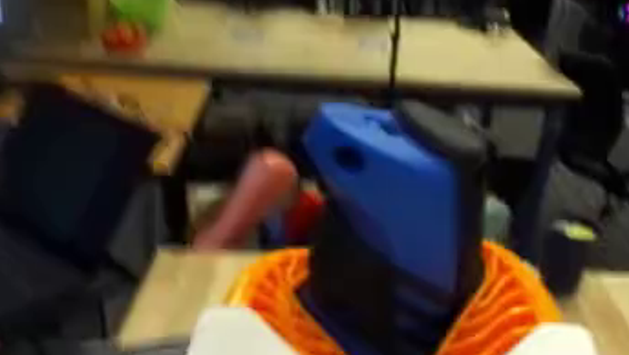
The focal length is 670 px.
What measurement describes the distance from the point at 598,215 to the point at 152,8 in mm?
1904

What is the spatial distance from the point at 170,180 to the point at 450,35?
1.561 m

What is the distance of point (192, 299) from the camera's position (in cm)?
83.6

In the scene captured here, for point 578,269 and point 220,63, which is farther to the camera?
point 220,63

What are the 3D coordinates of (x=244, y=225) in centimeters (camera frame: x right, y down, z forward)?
(-11.5, 8.2, 113.3)

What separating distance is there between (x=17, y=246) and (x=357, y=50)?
5.542 feet

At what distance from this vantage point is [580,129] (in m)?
2.204

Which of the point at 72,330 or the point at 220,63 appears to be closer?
the point at 72,330

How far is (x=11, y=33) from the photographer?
2.211 metres

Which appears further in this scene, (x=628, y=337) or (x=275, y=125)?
(x=275, y=125)

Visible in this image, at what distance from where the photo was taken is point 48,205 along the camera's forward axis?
38.61 inches

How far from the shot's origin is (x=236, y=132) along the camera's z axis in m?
2.508

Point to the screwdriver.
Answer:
(392, 231)

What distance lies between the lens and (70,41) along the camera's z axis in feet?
7.760

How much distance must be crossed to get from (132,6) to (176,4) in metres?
0.441

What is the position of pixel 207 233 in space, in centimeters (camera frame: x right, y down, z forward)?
(-17.7, 9.4, 114.3)

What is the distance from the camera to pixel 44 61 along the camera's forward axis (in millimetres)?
2175

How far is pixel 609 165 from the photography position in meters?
2.214
